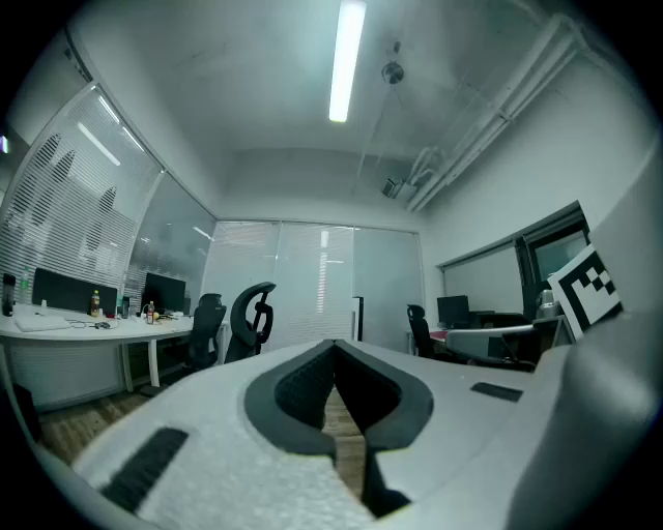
How distant is the spot at column 326, row 302 from the spot at column 342, row 148 (metres)?
=> Approximately 2.74 m.
How far into the scene is the spot at column 397, row 239, counting from the camera (metres)?
=> Approximately 2.56 m.
Determine the distance from the spot at column 300, row 133 to the spot at column 369, row 316. Answer in metres.
=> Approximately 3.24 m.
